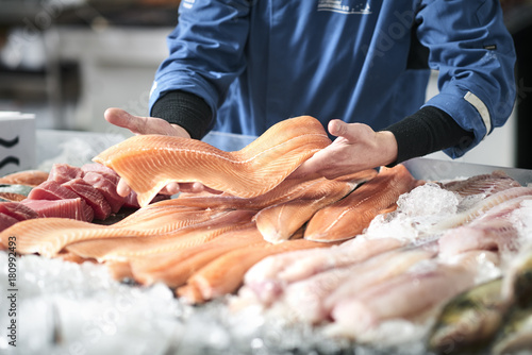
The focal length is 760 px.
> Camera-to-raw fish fillet at (215, 163) range? In m, please.
About 1.29 metres.
> Along the viewing direction, how far away is the spot at pixel (30, 145)? In m, please.
About 1.73 metres.
> At what distance from the camera does the white label on jacket at (480, 108) appear? In m, please.
About 1.51 metres.
> Tell me how far into the scene the black shirt cuff at (427, 133) sits, measured from the camera. In m, please.
About 1.45 metres.
> Work out how far the spot at pixel (4, 155) is from the camera's viewpoint. In m, please.
About 1.68 metres.
> how far is the white label on jacket at (480, 108) from the black shirt cuff at (427, 133) in real life
In m, please.
About 0.14 metres.
> Give me the depth of the spot at pixel (10, 146). In m, please.
About 1.69 metres.
